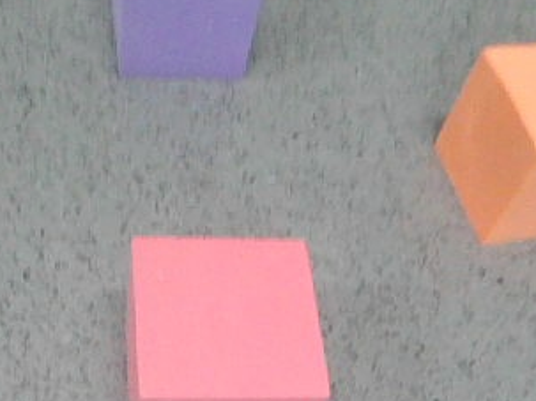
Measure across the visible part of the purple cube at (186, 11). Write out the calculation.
Actual span ≈ 6.4 cm
Opposite edges: (114, 11), (259, 11)
Span in the image = 259 - 114 = 145 px
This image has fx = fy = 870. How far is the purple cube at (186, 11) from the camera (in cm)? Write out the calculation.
Depth = focal length * actual span / span in the image = 870 * 6.4 / 145 = 38.4 cm
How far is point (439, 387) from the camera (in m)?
0.35
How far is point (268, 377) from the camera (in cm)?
26.8
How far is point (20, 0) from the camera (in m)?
0.42
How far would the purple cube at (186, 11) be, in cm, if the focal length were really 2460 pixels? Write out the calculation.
Depth = focal length * actual span / span in the image = 2460 * 6.4 / 145 = 108.6 cm
